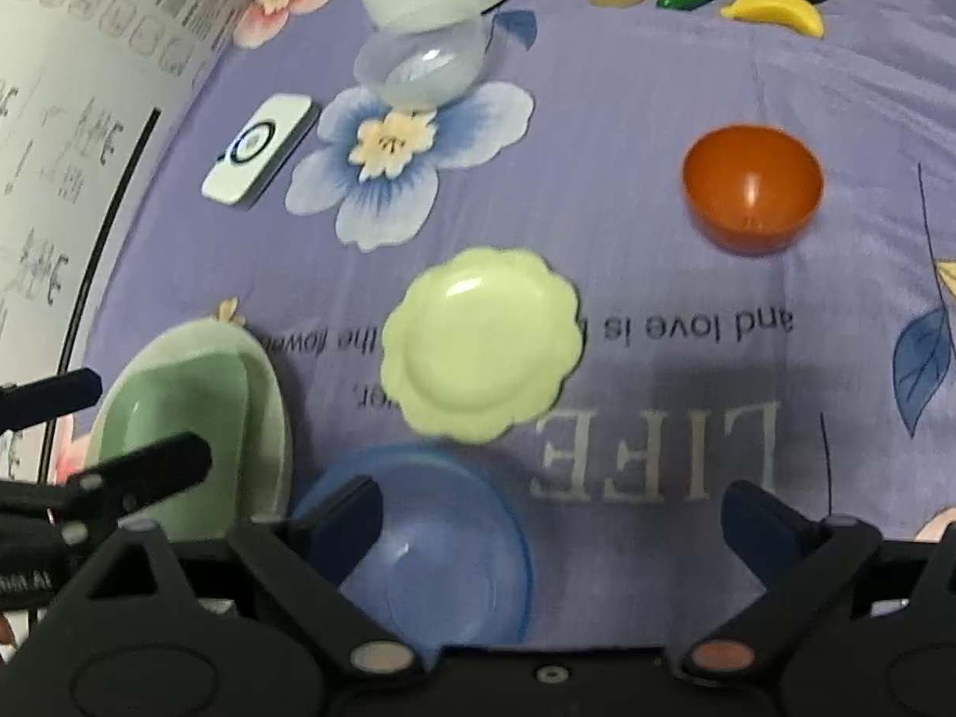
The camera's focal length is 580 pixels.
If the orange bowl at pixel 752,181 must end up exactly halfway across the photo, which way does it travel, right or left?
left
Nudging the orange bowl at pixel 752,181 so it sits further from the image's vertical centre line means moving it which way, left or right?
right
